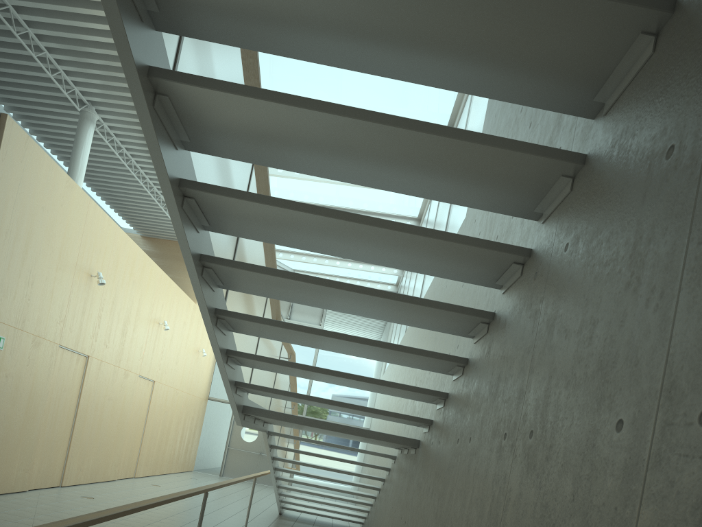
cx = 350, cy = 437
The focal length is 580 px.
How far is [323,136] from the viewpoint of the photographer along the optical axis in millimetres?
2125

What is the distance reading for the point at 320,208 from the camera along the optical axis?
2.45m

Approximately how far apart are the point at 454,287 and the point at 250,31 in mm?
2984

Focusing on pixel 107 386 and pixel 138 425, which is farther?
pixel 138 425

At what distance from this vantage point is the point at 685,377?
1116 millimetres

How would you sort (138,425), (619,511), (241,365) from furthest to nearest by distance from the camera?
1. (138,425)
2. (241,365)
3. (619,511)

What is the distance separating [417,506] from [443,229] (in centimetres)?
400

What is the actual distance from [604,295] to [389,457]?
5.19 meters

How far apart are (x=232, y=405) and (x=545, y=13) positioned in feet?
11.4

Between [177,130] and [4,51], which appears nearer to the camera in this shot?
[177,130]

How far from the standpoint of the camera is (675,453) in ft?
3.61

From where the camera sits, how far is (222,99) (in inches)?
79.3

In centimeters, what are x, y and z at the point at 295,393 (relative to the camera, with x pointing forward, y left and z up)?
(437, 42, 33)

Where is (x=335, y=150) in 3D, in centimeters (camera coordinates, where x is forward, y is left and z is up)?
(221, 6, 109)

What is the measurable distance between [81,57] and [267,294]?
5678mm

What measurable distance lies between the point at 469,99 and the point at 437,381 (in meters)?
4.21

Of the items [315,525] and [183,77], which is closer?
[183,77]

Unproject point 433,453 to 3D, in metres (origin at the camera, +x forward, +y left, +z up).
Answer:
(4.03, -0.57, -0.11)

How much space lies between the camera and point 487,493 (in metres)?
2.40

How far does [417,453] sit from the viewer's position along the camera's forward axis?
192 inches

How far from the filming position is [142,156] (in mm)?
9387

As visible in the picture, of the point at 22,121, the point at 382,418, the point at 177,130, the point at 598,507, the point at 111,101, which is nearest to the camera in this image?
the point at 598,507

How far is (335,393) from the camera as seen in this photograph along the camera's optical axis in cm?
1674
